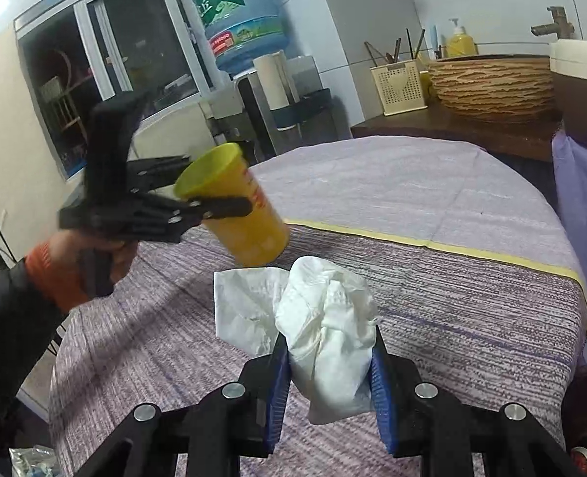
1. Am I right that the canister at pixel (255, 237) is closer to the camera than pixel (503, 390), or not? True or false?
false
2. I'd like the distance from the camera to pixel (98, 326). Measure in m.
0.385 m
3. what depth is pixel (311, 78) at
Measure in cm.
89.8 cm
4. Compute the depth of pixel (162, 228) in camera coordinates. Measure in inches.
8.1 in
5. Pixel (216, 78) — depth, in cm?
108.1 cm
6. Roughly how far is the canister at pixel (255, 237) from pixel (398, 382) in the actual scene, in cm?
21.1 cm
